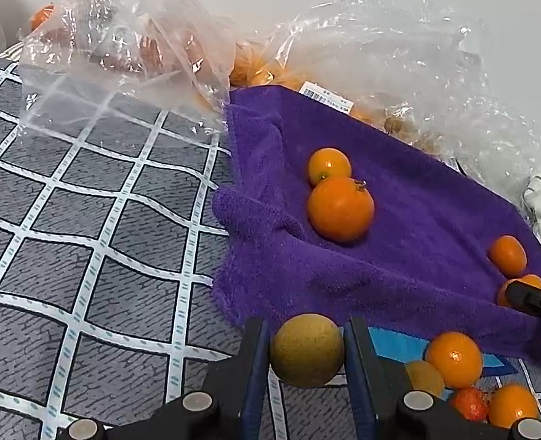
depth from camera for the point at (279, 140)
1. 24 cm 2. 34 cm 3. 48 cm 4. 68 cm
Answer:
1. 24 cm
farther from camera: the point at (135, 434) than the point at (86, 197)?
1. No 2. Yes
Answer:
1. No
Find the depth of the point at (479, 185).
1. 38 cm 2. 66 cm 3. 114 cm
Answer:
1. 38 cm
